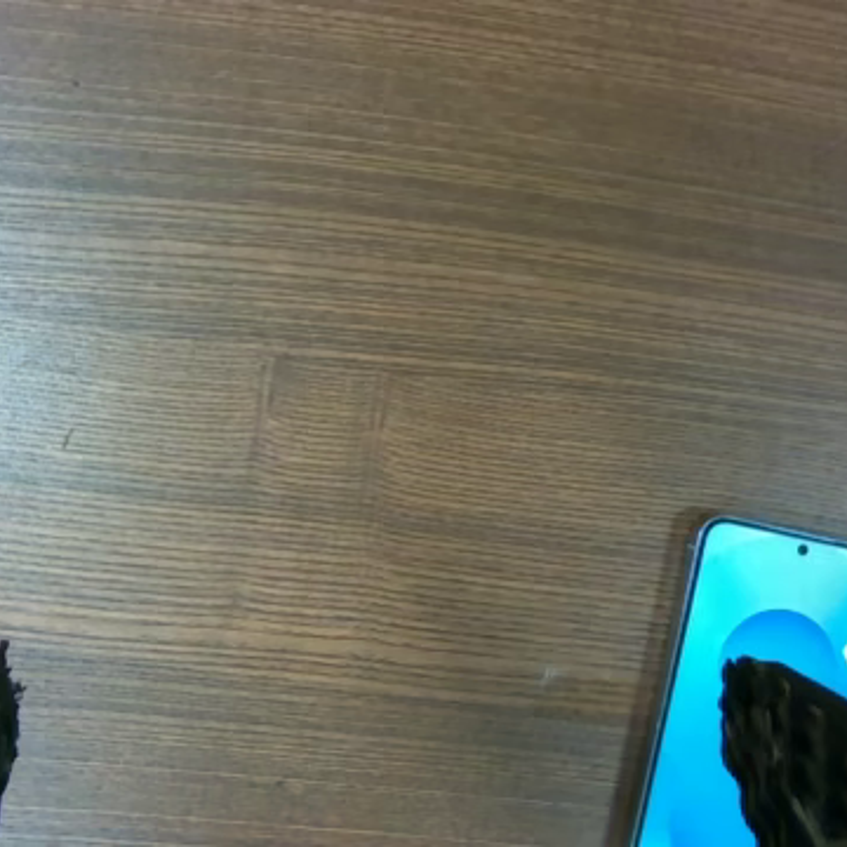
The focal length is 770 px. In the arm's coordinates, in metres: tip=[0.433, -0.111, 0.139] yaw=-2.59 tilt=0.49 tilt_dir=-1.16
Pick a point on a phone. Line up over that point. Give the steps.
Phone: at (697, 725)
Spot straight below the gripper: (346, 546)
Gap right in the picture ~ 0.116 m
Gap up in the picture ~ -0.058 m
Picture right, in the arm's axes = (cos(yaw), sin(yaw)) = (cos(-2.59), sin(-2.59)) = (-0.852, -0.524)
Picture up, in the arm's axes = (-sin(yaw), cos(yaw)) = (0.524, -0.852)
Move = gap right * picture right + gap up * picture up = 0.116 * (-0.852, -0.524) + (-0.058) * (0.524, -0.852) = (-0.129, -0.011) m
New position = tip + move = (0.433, -0.111) + (-0.129, -0.011) = (0.304, -0.122) m
Distance to move = sqrt((-0.129)**2 + (-0.011)**2) = 0.129 m
Lined up before moving (within 0.02 m)? 0.129 >= 0.02, so no
